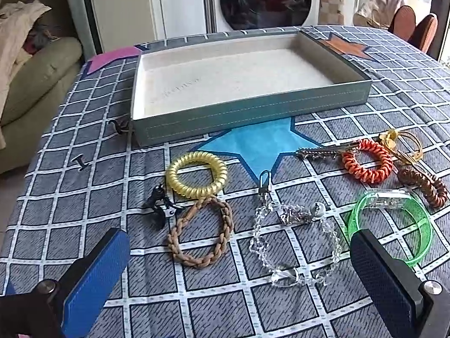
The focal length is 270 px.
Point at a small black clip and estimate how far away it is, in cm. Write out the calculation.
Pixel: (158, 202)
Edge pixels: (150, 195), (170, 217)
Size in pixels = √((170 - 150)² + (217 - 195)²) = 30 px
True size ≈ 2.3 cm
Distance from the camera = focal length × true size / size in pixels = 270 × 2.3 / 30 = 20.7 cm
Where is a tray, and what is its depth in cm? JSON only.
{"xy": [194, 89], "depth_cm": 34.9}
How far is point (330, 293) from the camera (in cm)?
15.5
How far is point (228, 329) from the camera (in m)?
0.141
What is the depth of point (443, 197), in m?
0.193
